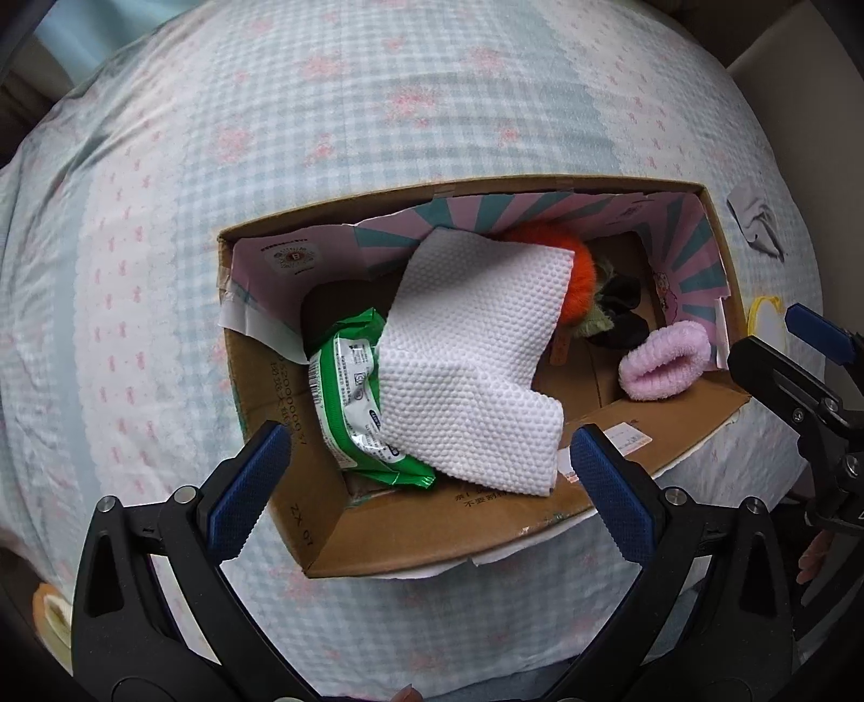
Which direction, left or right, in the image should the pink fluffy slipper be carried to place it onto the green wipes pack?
left
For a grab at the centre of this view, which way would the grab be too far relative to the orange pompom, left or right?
left
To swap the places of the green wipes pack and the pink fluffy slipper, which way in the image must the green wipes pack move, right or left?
right
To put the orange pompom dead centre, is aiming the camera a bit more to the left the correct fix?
no
